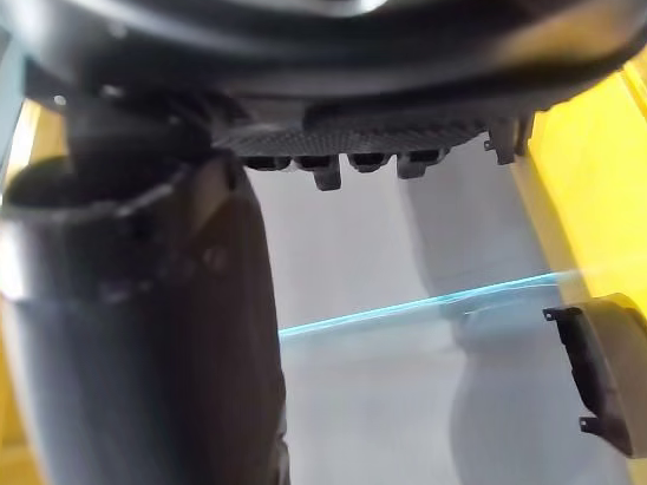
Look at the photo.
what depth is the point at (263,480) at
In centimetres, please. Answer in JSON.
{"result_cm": 6.4}
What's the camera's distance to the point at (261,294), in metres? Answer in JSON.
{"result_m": 0.070}
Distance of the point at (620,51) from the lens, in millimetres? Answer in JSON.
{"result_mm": 63}
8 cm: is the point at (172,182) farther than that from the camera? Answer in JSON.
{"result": false}
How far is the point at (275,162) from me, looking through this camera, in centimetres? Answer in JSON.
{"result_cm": 11.2}
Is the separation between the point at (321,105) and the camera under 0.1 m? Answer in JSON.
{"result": true}
